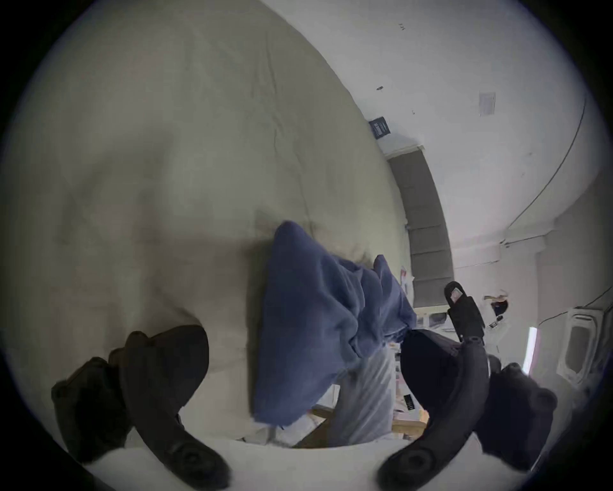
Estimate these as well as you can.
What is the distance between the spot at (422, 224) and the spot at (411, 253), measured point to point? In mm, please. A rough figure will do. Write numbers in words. Two hundred millimetres
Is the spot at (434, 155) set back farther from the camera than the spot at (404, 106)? Yes
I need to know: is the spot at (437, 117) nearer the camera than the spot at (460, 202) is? Yes
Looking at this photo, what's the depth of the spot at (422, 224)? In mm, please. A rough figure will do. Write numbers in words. Nine hundred seventy-eight millimetres
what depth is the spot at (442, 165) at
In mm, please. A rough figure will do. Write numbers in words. One thousand three hundred sixty-two millimetres
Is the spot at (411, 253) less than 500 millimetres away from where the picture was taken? No
